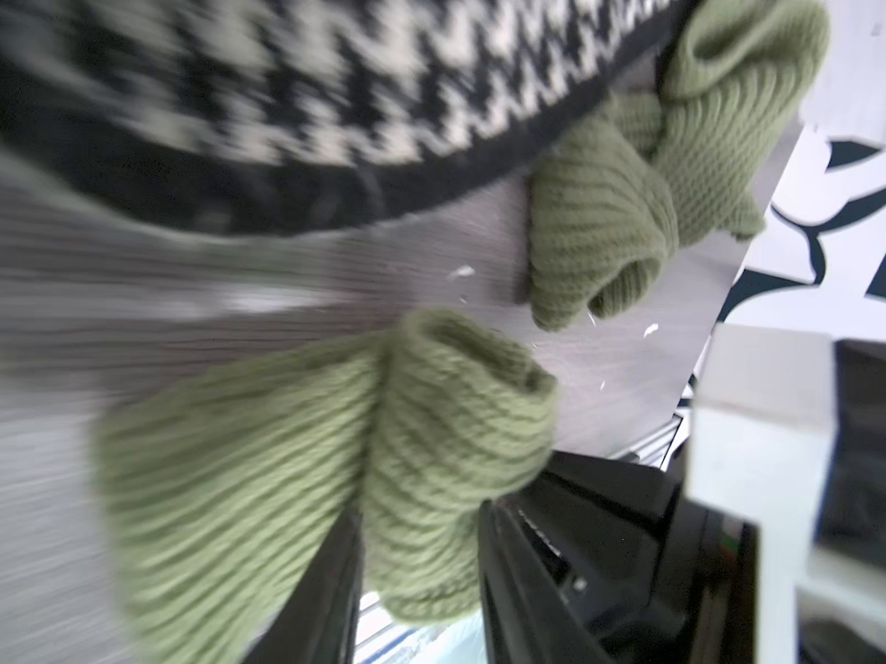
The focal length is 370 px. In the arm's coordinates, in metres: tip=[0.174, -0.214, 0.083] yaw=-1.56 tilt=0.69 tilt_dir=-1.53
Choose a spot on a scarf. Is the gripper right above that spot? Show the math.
Scarf: pixel (450, 414)
Where the gripper would land: (343, 446)
Offset right in the picture ≈ 0.023 m
Offset up in the picture ≈ 0.016 m
Picture right, in the arm's axes = (cos(yaw), sin(yaw)) = (cos(-1.56), sin(-1.56)) = (0.011, -1.000)
Picture up, in the arm's axes = (-sin(yaw), cos(yaw)) = (1.000, 0.011)
Move = offset right × picture right + offset up × picture up = 0.023 × (0.011, -1.000) + 0.016 × (1.000, 0.011) = (0.016, -0.023) m
New position = tip + move = (0.174, -0.214) + (0.016, -0.023) = (0.190, -0.237) m
Distance to move = √(0.016² + (-0.023)²) = 0.028 m
Lined up (within 0.02 m)? 0.028 ≥ 0.02, so no
